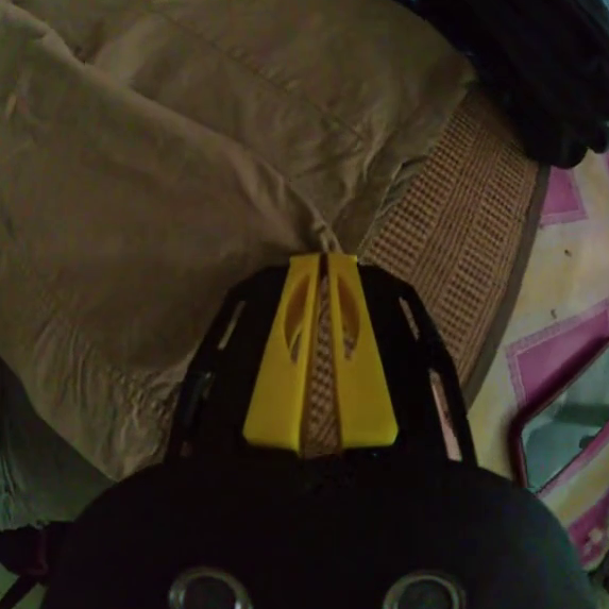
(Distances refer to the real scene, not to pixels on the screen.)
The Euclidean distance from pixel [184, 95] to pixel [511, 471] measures 48 cm.
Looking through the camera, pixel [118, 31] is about 20 cm away.
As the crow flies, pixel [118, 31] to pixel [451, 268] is 42 cm.
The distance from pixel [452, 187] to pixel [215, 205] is 21 cm.
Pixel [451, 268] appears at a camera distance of 24 cm.
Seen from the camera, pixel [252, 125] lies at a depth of 22 cm.
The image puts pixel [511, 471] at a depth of 24 cm.
